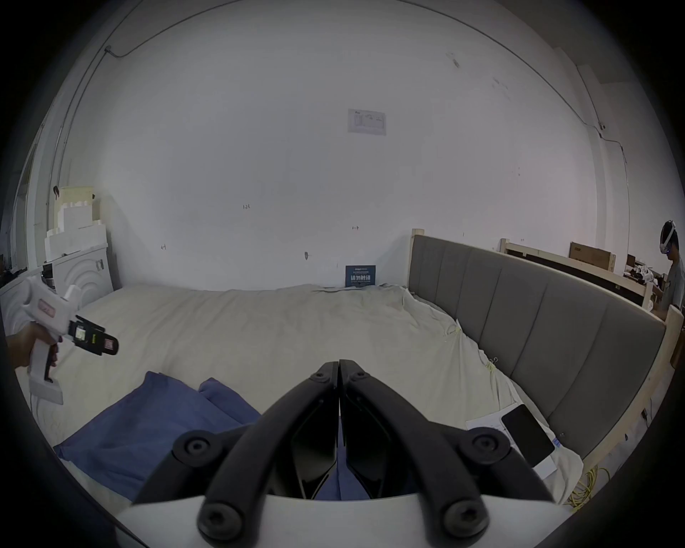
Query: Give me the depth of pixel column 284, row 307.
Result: 0.843m
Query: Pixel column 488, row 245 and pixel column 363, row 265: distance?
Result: 0.975m
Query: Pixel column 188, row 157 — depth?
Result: 0.867m
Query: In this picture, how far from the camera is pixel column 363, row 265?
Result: 1.172m
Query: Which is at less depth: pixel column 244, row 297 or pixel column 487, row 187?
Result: pixel column 244, row 297
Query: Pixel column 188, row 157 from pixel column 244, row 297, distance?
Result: 0.944m
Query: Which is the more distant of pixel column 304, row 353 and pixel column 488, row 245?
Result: pixel column 488, row 245
